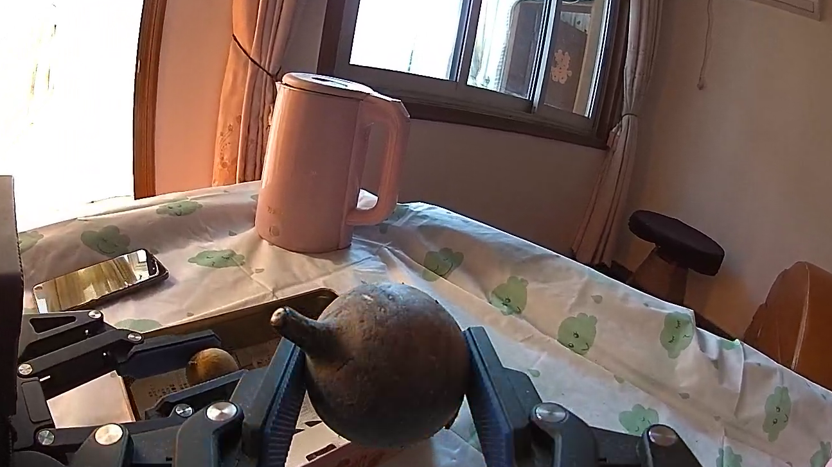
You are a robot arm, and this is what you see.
Could you tell me the width of the brown fruit at x=386, y=354? Tell me briefly.
Approximately 4.4 centimetres.
